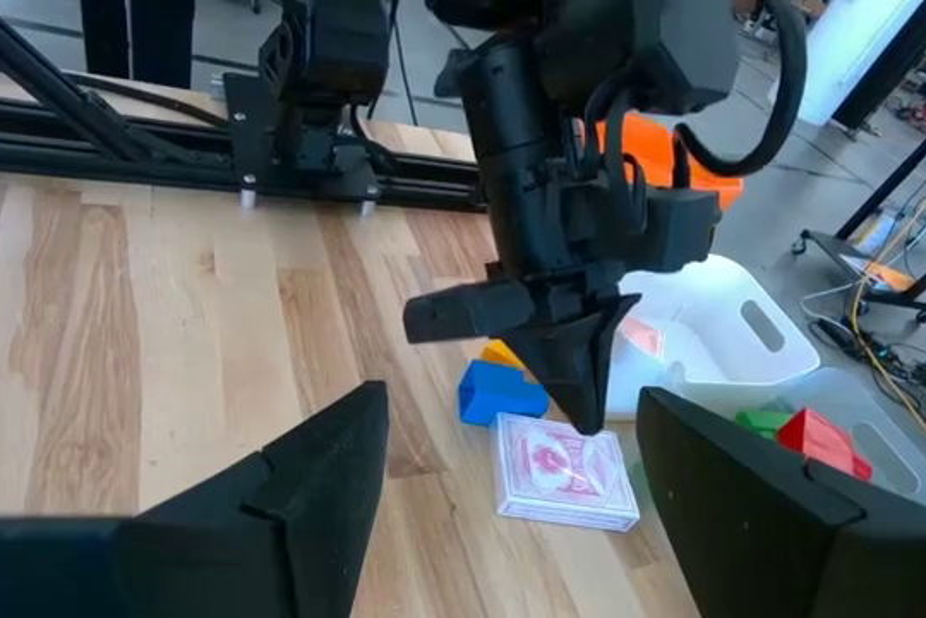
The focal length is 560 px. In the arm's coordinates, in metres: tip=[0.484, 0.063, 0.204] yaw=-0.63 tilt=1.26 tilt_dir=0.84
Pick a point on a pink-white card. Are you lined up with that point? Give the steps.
Pink-white card: pixel (561, 479)
Where the gripper would land, going straight down: below the picture
Offset right in the picture ≈ 0.118 m
Offset up in the picture ≈ 0.134 m
Picture right, in the arm's axes = (cos(yaw), sin(yaw)) = (cos(-0.63), sin(-0.63)) = (0.808, -0.589)
Picture up, in the arm's axes = (-sin(yaw), cos(yaw)) = (0.589, 0.808)
Move = offset right · picture right + offset up · picture up = 0.118 · (0.808, -0.589) + 0.134 · (0.589, 0.808) = (0.174, 0.039) m
Goal = tip + move = (0.484, 0.063) + (0.174, 0.039) = (0.658, 0.102) m
Distance to move = √(0.174² + 0.039²) = 0.178 m
Lined up (within 0.02 m)? 0.178 ≥ 0.02, so no
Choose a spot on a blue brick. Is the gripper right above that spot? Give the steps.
Blue brick: pixel (498, 392)
Where the gripper would land, going straight down: below the picture
Offset right in the picture ≈ 0.071 m
Offset up in the picture ≈ 0.183 m
Picture right, in the arm's axes = (cos(yaw), sin(yaw)) = (cos(-0.63), sin(-0.63)) = (0.808, -0.589)
Picture up, in the arm's axes = (-sin(yaw), cos(yaw)) = (0.589, 0.808)
Move = offset right · picture right + offset up · picture up = 0.071 · (0.808, -0.589) + 0.183 · (0.589, 0.808) = (0.165, 0.106) m
Goal = tip + move = (0.484, 0.063) + (0.165, 0.106) = (0.649, 0.169) m
Distance to move = √(0.165² + 0.106²) = 0.196 m
Lined up (within 0.02 m)? 0.196 ≥ 0.02, so no
